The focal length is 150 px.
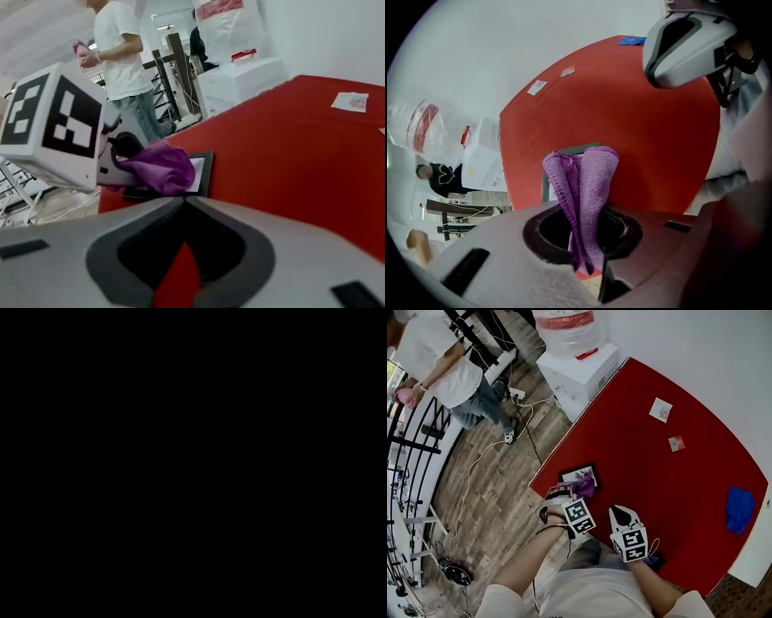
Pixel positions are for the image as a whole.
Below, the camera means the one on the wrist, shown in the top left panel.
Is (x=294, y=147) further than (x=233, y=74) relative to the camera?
No

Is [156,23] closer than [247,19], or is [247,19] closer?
[247,19]

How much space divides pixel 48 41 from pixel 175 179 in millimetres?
5599

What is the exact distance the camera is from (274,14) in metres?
0.438

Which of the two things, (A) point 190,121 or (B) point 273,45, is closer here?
(B) point 273,45

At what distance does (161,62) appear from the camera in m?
1.660

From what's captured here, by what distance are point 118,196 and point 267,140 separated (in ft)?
1.037

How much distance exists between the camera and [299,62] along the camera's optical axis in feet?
1.617

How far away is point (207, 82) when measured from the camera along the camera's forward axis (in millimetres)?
624

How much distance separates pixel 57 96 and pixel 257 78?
592mm

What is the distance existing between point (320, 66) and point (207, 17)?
47.1 centimetres

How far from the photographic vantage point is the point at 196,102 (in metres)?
2.072

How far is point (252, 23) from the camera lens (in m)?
0.422

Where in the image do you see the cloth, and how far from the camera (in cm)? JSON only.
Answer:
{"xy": [157, 165], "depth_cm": 21.2}

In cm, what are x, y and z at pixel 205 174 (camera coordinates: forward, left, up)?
(26.1, -2.2, -3.5)

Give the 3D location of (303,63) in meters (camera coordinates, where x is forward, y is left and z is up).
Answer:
(0.482, -0.461, 0.340)

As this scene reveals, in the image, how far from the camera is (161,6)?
9.181ft

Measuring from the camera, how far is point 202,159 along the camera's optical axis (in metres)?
0.294
